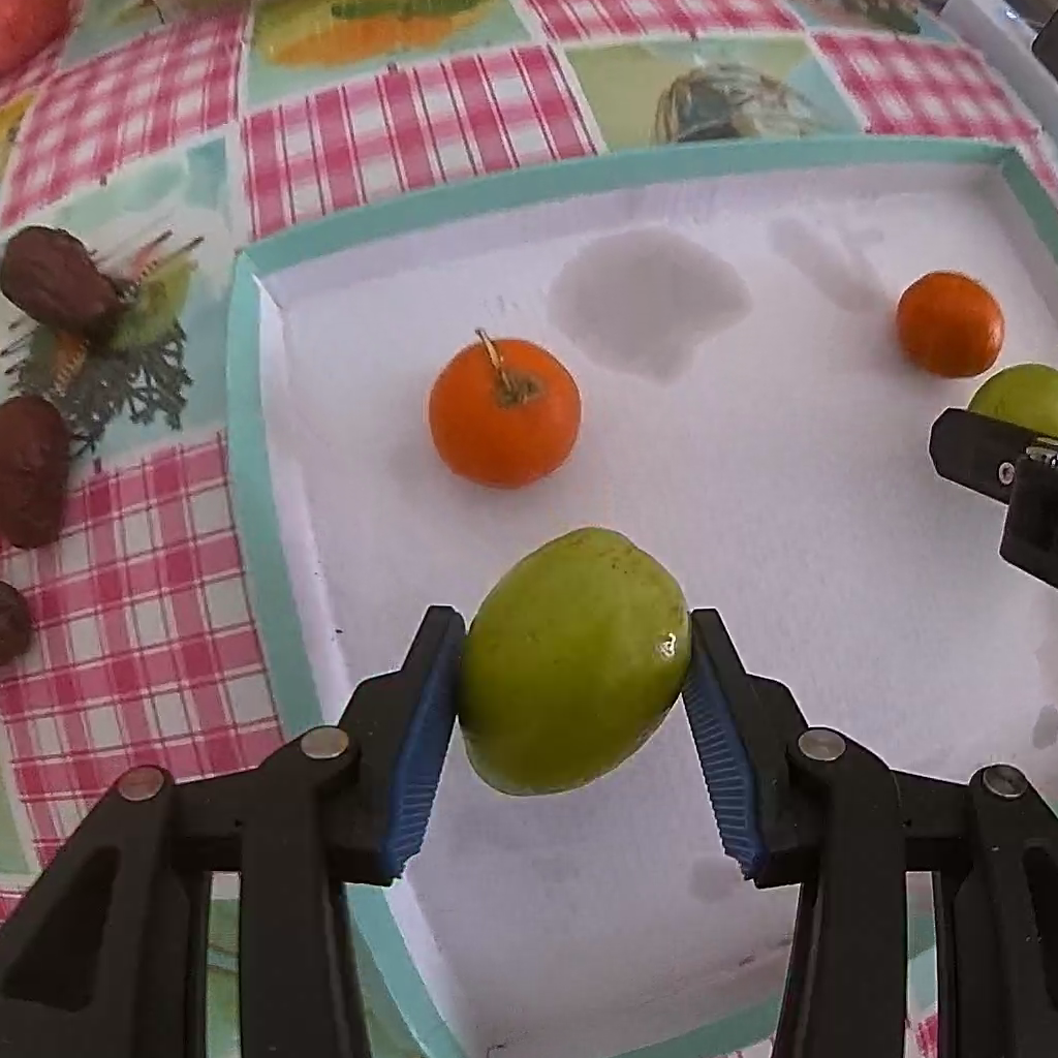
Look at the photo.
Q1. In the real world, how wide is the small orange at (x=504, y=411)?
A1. 1.4 inches

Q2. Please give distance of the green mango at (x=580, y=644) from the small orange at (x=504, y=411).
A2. 2.4 inches

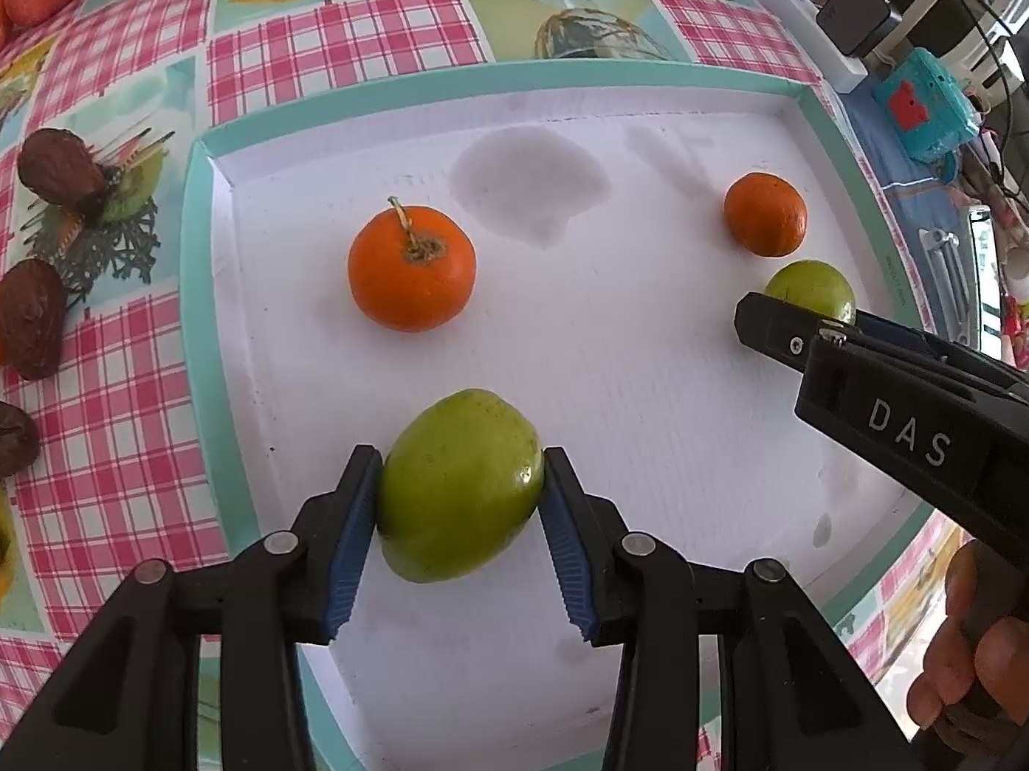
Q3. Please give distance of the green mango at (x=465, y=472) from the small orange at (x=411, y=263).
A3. 2.1 inches

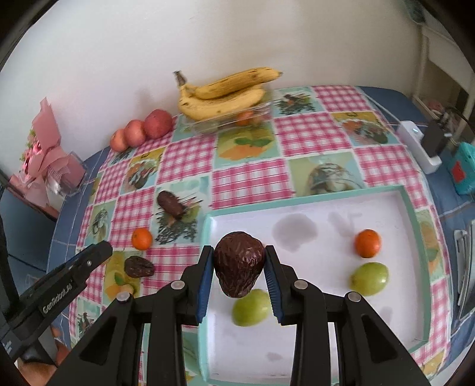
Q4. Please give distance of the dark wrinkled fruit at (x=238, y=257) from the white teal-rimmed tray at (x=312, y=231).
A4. 6.1 inches

